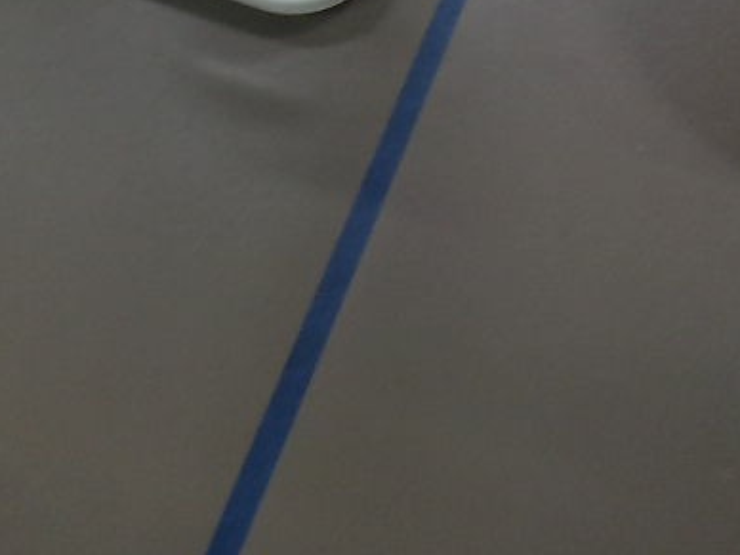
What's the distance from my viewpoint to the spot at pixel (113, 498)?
~280 millimetres
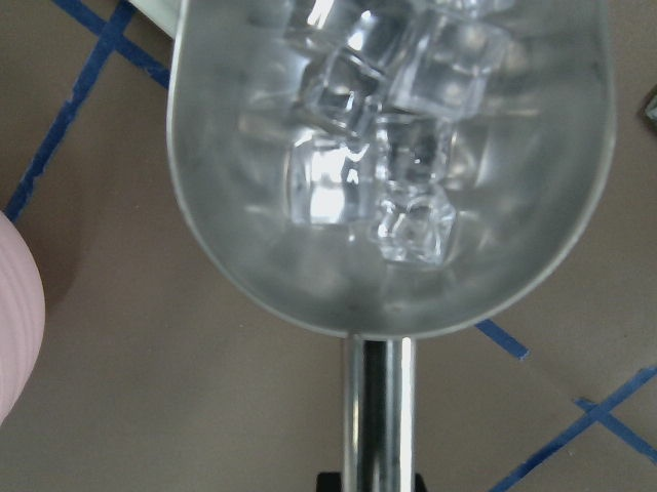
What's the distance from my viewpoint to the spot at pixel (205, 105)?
~145 millimetres
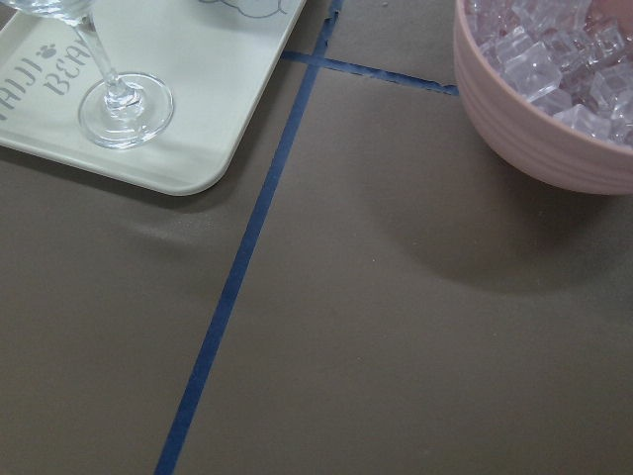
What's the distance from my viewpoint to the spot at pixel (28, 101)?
~350 millimetres
